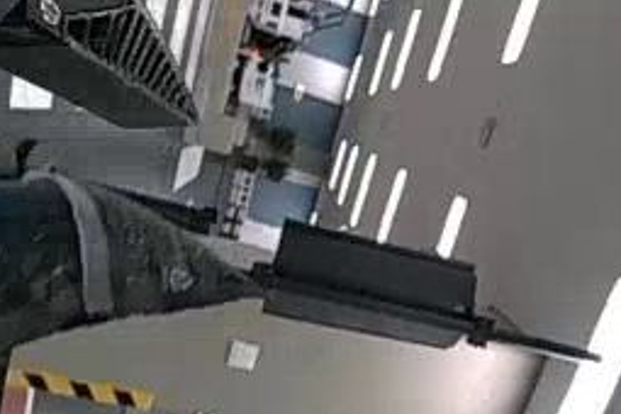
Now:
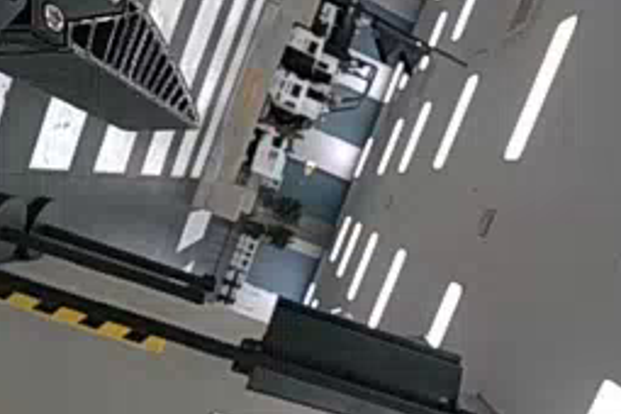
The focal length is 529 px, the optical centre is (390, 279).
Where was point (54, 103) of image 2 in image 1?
hidden
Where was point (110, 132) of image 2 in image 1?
hidden
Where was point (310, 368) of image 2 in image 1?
[324, 287]
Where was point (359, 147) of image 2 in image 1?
[347, 67]
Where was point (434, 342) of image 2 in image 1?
[444, 254]
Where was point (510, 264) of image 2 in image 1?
[514, 172]
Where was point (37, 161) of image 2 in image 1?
[18, 100]
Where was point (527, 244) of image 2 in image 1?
[531, 150]
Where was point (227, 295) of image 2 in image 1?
[230, 232]
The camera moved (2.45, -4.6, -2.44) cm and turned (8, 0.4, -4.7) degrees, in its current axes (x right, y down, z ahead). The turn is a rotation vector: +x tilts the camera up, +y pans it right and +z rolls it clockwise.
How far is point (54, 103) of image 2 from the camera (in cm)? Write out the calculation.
In image 1: hidden, so can't triangulate
Depth ≈ 222.5 cm
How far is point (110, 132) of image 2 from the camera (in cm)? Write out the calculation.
In image 1: hidden, so can't triangulate
Depth ≈ 293.7 cm
